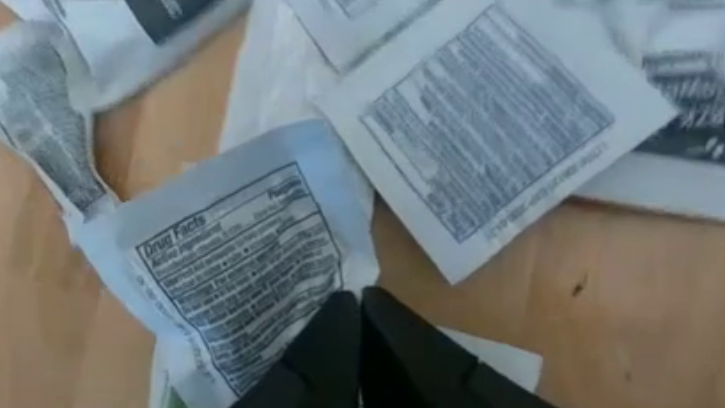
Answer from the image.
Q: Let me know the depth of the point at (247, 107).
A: The camera is 12.3 cm from the point at (247, 107).
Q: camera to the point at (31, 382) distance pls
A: The camera is 12.7 cm from the point at (31, 382).
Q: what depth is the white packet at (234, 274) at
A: Roughly 11.6 cm from the viewpoint.
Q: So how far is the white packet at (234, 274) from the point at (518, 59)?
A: I'd say 7.1 cm.
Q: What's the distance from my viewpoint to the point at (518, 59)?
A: Its depth is about 11.8 cm.
